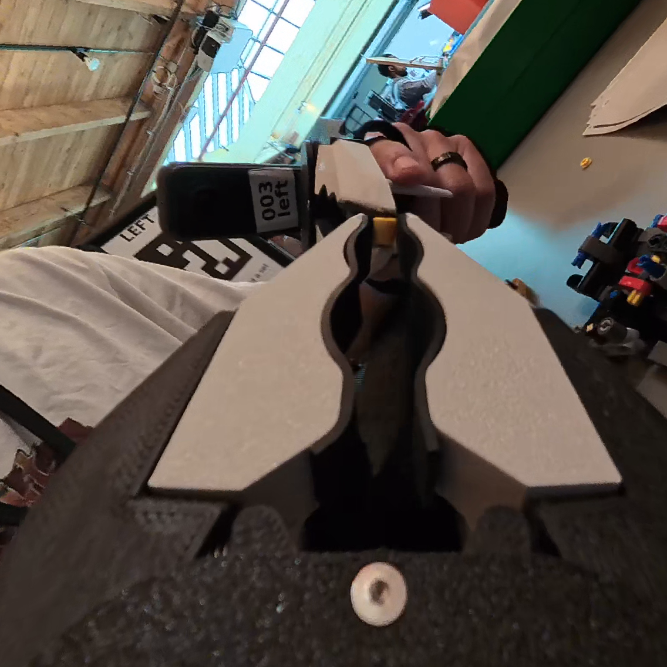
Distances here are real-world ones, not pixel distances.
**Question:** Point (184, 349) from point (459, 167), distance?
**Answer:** About 20.2 cm.

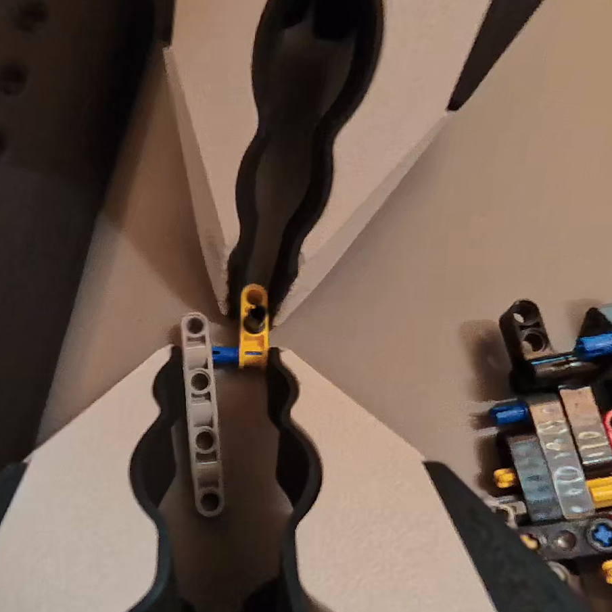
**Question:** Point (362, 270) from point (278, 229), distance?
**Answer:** About 2.8 cm.

